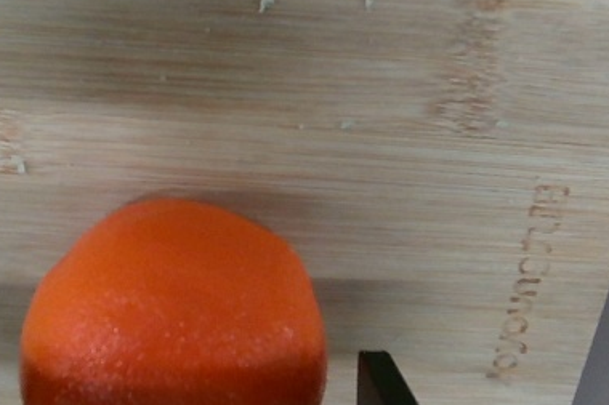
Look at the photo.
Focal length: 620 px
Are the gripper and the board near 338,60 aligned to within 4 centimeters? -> Nope
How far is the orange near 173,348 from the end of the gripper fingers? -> 40 millimeters
